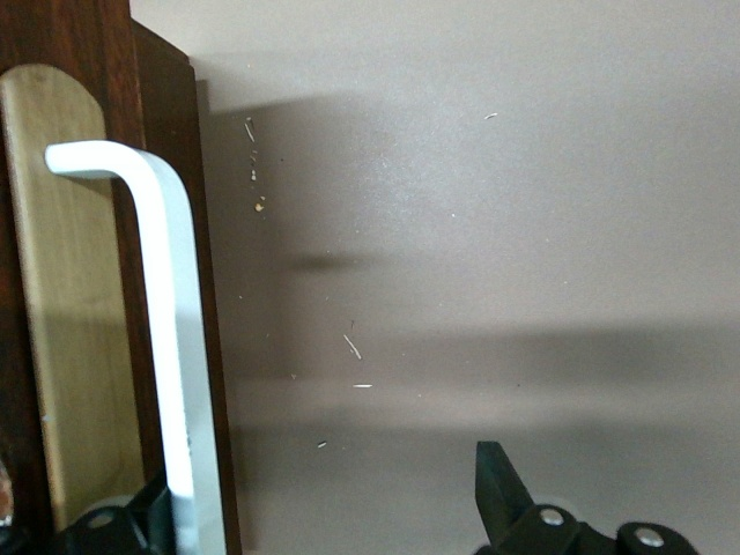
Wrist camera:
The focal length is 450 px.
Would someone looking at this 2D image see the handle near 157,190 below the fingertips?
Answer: No.
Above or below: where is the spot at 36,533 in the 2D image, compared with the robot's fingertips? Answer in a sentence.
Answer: In the 2D image, the spot at 36,533 is below the robot's fingertips.
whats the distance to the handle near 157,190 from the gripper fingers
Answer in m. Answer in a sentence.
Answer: Distance from the claw tips to the handle near 157,190 is estimated at 0.109 m.
